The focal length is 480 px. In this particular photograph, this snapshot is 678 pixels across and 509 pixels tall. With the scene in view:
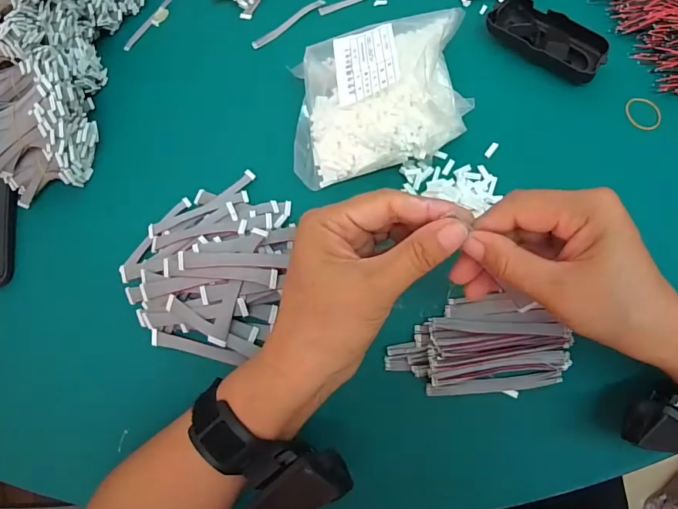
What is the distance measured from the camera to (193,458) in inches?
9.48

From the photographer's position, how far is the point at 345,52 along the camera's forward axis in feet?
1.130

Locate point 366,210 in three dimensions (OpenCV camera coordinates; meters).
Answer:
(0.014, -0.022, 0.242)

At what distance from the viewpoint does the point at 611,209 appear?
194 millimetres

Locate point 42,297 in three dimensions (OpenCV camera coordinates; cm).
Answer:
(-27.7, 5.3, 37.6)

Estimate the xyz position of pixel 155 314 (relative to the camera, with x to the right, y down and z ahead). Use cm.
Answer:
(-14.2, 5.1, 34.5)

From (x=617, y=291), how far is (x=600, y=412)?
0.381 ft

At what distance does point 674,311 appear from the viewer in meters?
0.192

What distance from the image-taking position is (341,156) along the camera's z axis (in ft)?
1.131

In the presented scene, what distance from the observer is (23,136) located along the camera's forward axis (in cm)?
36.6

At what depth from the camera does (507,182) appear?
13.15 inches

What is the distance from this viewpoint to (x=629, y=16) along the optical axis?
13.31 inches

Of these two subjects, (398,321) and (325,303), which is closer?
(325,303)

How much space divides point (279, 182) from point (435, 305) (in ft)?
0.509

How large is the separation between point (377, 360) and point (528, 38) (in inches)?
11.51

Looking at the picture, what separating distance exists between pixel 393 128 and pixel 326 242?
0.129 m

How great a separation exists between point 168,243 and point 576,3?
0.428 metres

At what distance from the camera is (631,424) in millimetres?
221

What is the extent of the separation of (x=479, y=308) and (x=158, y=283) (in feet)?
0.760

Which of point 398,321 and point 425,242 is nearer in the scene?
point 425,242
